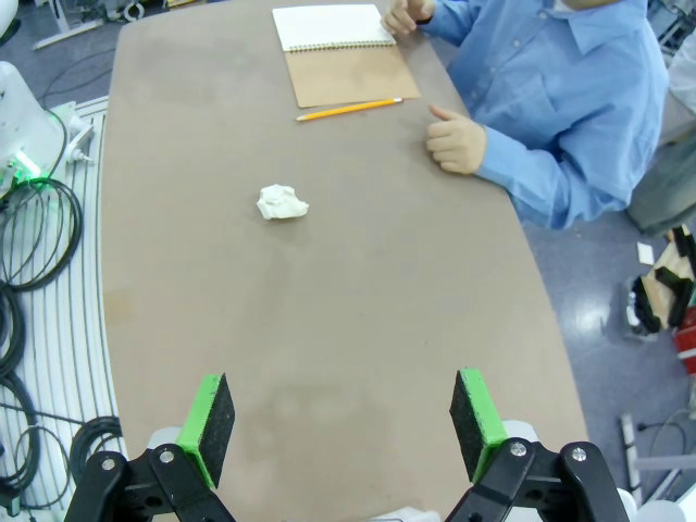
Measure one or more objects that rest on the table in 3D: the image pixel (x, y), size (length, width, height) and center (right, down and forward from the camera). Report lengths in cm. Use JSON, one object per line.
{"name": "crumpled white paper", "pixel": [275, 201], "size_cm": [6.2, 4.5, 2.0], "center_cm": [-8.5, -7.6, 50.4]}

